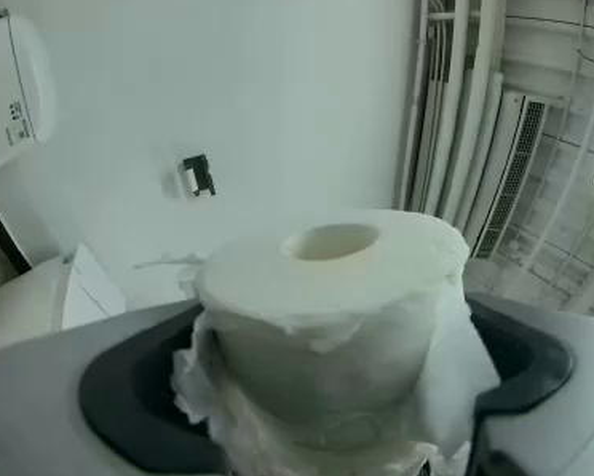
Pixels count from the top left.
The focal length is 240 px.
1. Give me the depth of the spot at x=419, y=98.
1.393m
2. How far from the camera would you say the spot at x=545, y=31 is?
0.641m
3. Measure how far the spot at x=388, y=130 and the spot at x=329, y=75 are from each other.
0.683m
4. If I'm looking through this camera, how far away is the spot at x=495, y=53?
0.888m
5. distance camera the spot at x=388, y=130
1.577m
6. Which is farther away in this picture, the spot at x=522, y=104 or the spot at x=415, y=198?
the spot at x=415, y=198
